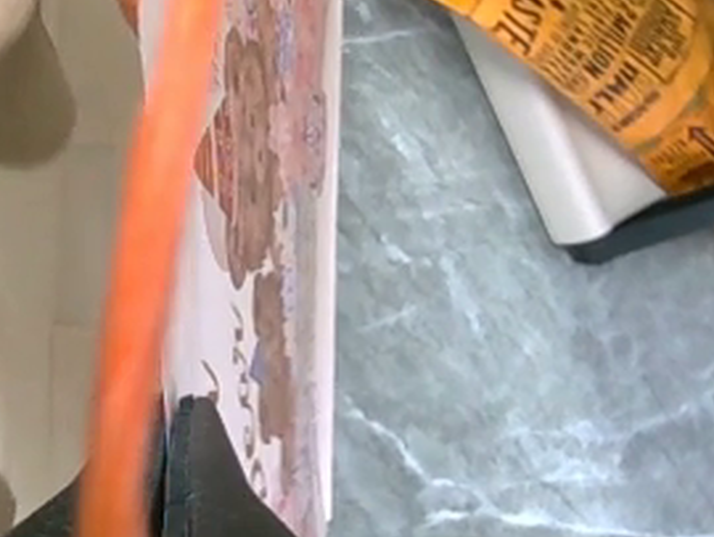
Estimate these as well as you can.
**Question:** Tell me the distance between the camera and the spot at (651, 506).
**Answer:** 52.5 cm

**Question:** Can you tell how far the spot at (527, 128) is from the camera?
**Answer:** 46.7 cm

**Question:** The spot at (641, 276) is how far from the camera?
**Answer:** 51.6 cm

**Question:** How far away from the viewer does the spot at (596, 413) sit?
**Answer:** 51.0 cm

